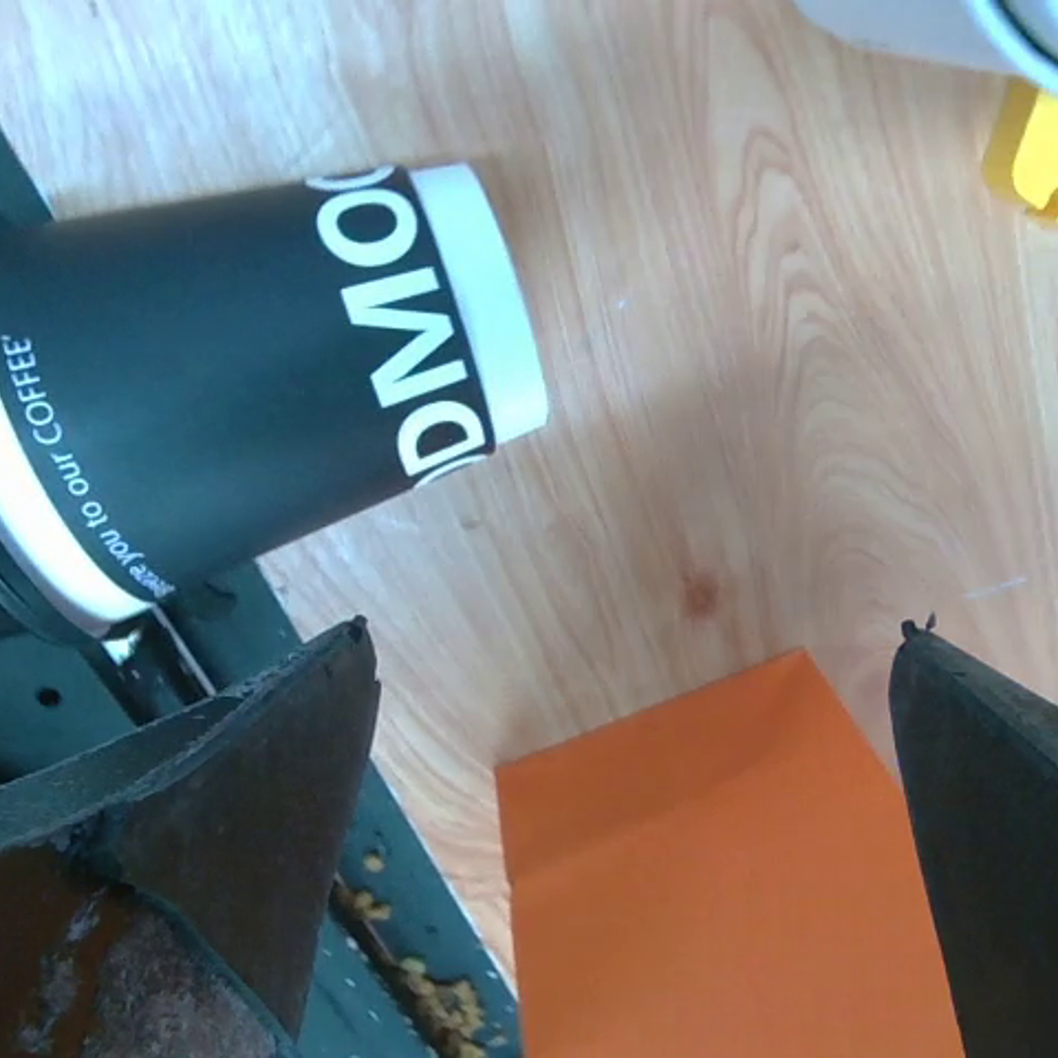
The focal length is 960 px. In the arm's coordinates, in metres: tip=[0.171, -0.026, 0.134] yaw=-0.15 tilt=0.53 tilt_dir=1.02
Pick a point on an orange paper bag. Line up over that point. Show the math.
Orange paper bag: pixel (721, 920)
Going straight down, the gripper lands at: (527, 420)
Error right in the picture ≈ 0.034 m
Error up in the picture ≈ -0.102 m
Picture right, in the arm's axes = (cos(yaw), sin(yaw)) = (cos(-0.15), sin(-0.15)) = (0.989, -0.149)
Picture up, in the arm's axes = (-sin(yaw), cos(yaw)) = (0.149, 0.989)
Move = error right × picture right + error up × picture up = 0.034 × (0.989, -0.149) + (-0.102) × (0.149, 0.989) = (0.018, -0.106) m
Goal = tip + move = (0.171, -0.026) + (0.018, -0.106) = (0.189, -0.132) m
Distance to move = √(0.018² + (-0.106)²) = 0.108 m
Lined up to begin with (within 0.02 m)? 0.108 ≥ 0.02, so no
